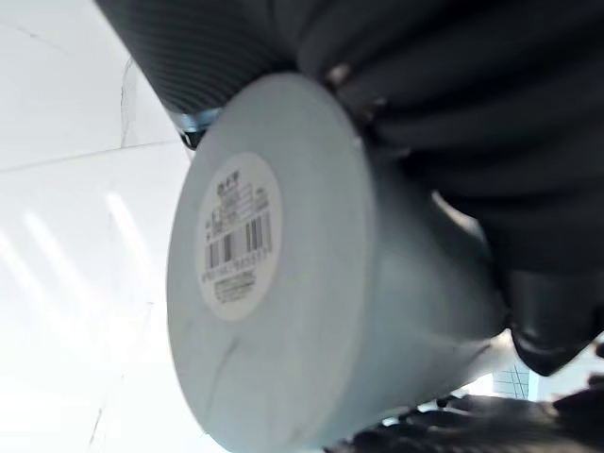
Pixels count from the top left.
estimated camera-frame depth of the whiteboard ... not visible
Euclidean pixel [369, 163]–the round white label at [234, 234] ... 4 cm
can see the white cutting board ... false
